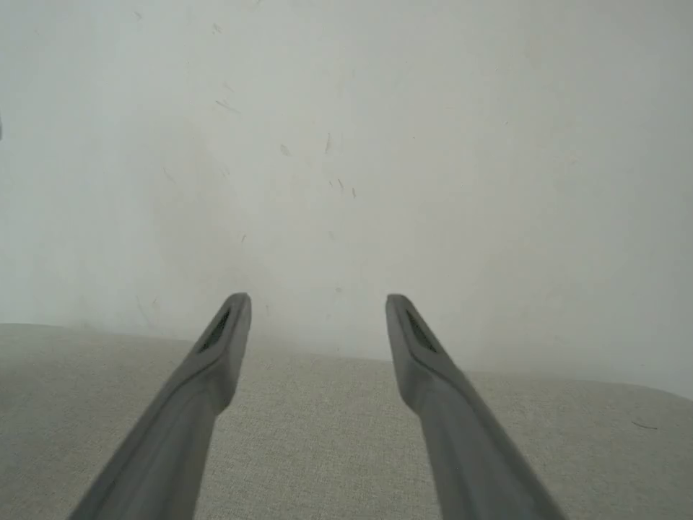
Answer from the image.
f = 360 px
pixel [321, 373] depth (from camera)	42.8 centimetres.
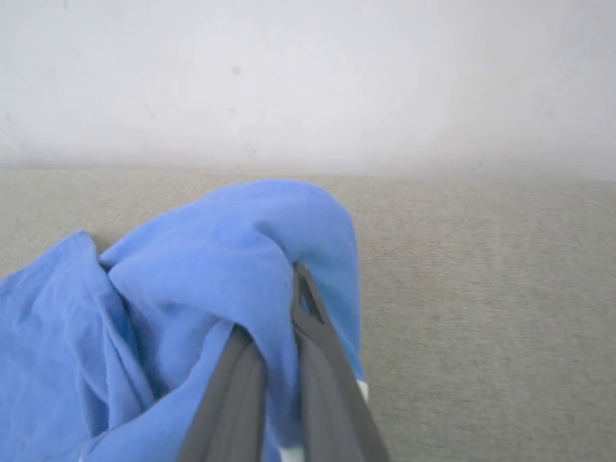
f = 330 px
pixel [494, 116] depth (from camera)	37.6 centimetres.
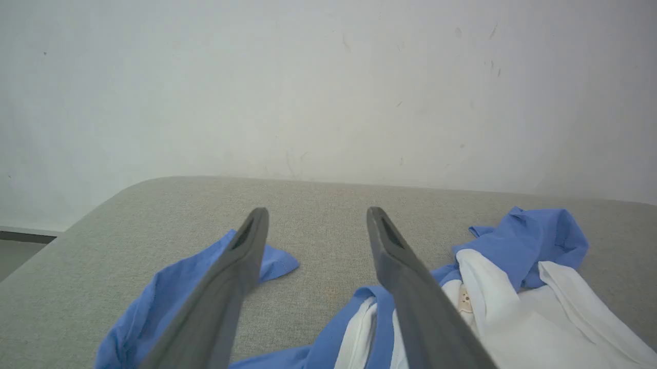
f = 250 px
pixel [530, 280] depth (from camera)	24.5 centimetres.
